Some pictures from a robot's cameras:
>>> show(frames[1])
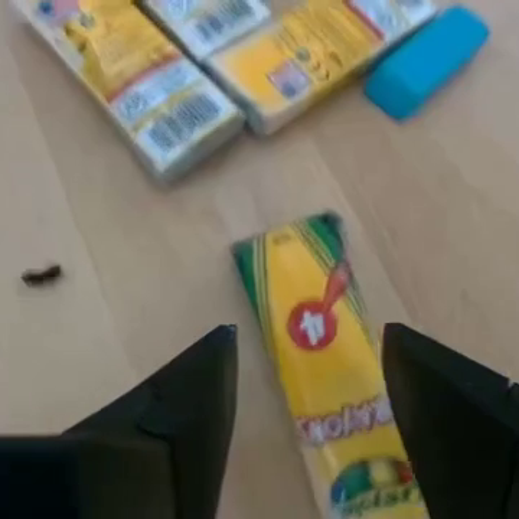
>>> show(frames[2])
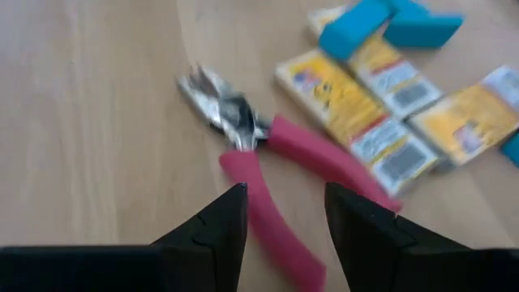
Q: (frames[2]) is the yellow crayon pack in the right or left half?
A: Right
